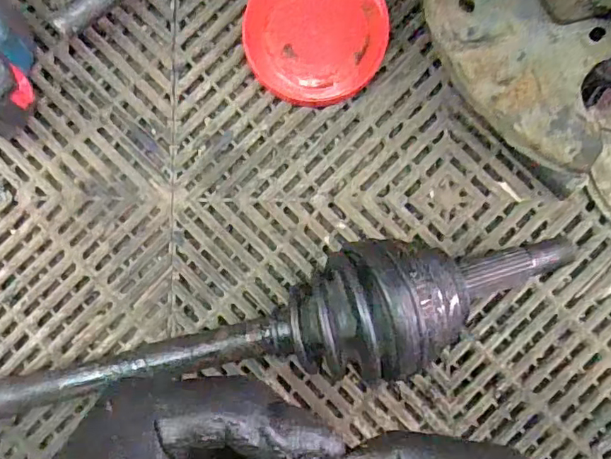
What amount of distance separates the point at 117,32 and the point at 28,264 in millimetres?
184

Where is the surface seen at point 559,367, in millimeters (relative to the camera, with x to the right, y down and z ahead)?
(180, 99, 396)

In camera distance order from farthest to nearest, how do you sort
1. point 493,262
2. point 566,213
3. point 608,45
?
point 566,213 > point 493,262 > point 608,45

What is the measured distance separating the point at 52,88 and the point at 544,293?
0.389 m

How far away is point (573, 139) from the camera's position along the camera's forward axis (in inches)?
12.07

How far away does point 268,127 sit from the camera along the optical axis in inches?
15.83

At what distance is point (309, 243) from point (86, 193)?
0.169 meters

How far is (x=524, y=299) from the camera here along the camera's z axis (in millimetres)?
399

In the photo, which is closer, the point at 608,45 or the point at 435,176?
the point at 608,45

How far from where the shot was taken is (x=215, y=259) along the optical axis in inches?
15.58

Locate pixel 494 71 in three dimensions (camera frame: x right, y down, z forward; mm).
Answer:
(106, -88, 316)

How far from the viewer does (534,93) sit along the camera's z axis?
306 mm

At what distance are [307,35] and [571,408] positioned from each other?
0.327m

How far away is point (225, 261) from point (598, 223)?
0.880ft

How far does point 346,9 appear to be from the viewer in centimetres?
39.9

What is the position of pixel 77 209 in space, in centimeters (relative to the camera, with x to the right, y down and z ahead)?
(-17.0, -1.5, 39.2)

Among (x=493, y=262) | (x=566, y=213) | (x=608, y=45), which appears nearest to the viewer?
(x=608, y=45)

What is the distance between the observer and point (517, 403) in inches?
15.44

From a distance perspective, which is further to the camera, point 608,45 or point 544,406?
point 544,406

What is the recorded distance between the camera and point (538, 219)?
0.402 meters

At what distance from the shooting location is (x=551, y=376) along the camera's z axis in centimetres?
39.6

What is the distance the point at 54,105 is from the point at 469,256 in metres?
0.325

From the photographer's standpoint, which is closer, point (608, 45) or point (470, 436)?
point (608, 45)
